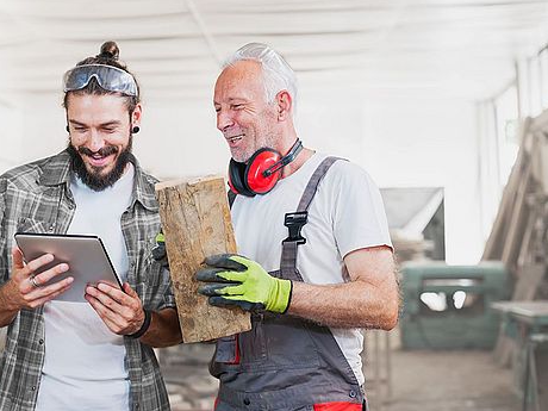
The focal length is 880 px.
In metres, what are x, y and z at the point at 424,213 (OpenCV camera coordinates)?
(0.72, 0.04, 4.22)

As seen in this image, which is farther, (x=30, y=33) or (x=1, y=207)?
(x=30, y=33)

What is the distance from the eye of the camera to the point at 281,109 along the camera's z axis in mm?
1767

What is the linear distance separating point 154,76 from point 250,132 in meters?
2.69

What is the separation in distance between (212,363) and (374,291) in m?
0.39

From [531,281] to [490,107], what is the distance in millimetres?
867

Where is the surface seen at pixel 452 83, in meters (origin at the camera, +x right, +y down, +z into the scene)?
(0.88, -0.60, 4.38)

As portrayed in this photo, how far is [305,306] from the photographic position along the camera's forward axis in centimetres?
157

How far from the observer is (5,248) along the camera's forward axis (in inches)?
72.7

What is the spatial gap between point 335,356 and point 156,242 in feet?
1.53

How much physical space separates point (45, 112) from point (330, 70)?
1.43m

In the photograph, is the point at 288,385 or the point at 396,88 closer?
the point at 288,385

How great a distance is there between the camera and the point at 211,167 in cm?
423

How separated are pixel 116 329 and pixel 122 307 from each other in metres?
0.05

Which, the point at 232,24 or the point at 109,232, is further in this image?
the point at 232,24

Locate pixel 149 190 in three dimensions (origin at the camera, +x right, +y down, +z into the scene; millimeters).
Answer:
(-272, -34, 1917)

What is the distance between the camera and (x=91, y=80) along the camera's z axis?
1.83 meters

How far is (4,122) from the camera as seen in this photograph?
4.36 m

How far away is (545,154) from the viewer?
4188mm

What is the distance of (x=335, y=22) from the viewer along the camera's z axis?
14.3ft

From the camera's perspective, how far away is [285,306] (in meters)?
1.57
